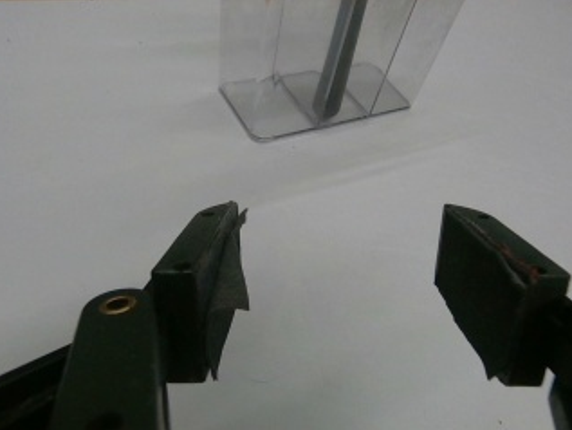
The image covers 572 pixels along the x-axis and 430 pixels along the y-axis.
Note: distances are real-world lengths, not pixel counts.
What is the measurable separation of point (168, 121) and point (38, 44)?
106 millimetres

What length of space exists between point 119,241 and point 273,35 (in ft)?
0.377

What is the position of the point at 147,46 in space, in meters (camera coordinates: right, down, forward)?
(-0.094, -0.115, 0.269)

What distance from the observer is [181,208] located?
0.188 meters

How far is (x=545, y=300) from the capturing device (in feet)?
0.220

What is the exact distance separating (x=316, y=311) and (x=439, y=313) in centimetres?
5.9

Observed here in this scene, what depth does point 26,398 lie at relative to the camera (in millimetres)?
63

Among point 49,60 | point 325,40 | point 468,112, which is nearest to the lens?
point 325,40

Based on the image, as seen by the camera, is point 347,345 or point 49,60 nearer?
point 347,345

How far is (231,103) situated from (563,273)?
207 millimetres

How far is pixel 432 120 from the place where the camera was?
0.274m

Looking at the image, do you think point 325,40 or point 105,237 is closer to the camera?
point 105,237

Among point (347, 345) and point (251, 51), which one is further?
point (251, 51)

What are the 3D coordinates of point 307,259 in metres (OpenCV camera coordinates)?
(0.010, 0.021, 0.183)

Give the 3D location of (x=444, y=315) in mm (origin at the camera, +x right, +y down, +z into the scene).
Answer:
(73, 46, 177)

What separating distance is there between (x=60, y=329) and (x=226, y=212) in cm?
9.3

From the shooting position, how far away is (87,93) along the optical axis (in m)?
0.228

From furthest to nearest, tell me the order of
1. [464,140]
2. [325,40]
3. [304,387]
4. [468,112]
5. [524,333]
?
1. [468,112]
2. [464,140]
3. [325,40]
4. [304,387]
5. [524,333]

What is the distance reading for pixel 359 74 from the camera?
0.729ft

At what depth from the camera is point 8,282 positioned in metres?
0.151

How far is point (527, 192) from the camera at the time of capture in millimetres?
244

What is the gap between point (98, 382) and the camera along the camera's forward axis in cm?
5.3

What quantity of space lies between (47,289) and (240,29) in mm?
149
